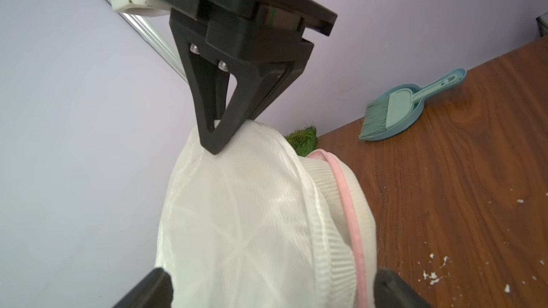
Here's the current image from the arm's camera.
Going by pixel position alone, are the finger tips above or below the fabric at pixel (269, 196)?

Below.

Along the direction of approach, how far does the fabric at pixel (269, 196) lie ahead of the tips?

~3.9cm.

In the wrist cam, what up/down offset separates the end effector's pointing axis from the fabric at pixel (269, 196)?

Up by 0.4cm.

